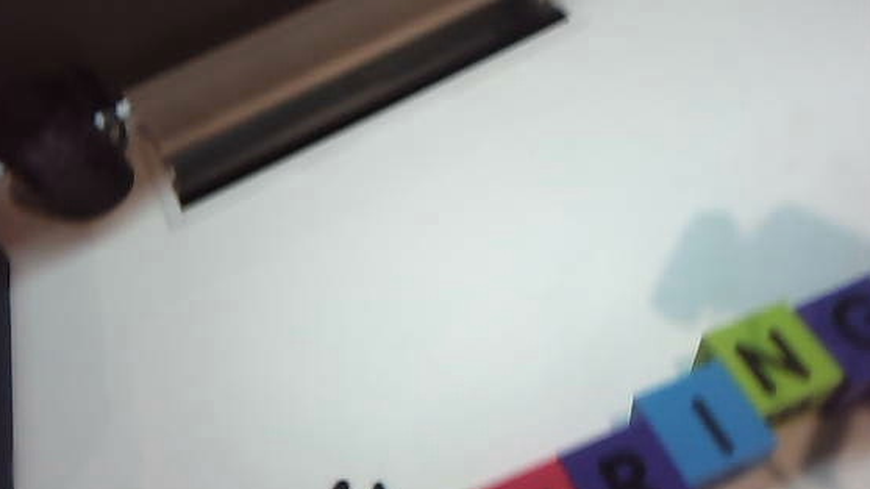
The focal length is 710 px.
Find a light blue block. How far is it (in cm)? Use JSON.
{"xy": [706, 424], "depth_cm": 35.9}
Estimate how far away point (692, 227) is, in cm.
48.4
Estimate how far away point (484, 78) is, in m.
0.603
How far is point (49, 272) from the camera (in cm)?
56.6
